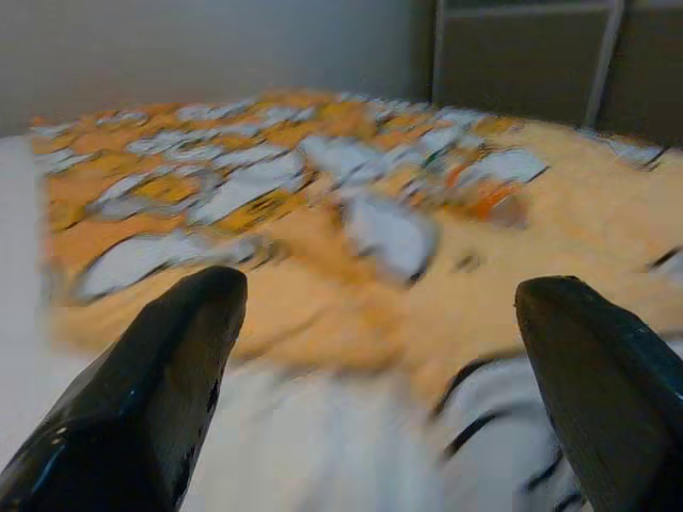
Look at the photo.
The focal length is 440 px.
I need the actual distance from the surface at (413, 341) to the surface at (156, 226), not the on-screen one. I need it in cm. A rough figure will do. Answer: Around 36cm
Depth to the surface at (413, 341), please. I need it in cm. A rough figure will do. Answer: Around 30cm
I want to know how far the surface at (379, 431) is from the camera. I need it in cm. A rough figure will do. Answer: Around 28cm
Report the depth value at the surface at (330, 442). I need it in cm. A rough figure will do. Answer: Around 27cm
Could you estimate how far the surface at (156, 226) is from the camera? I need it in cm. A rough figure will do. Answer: Around 52cm
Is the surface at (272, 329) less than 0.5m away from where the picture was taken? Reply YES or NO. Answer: YES
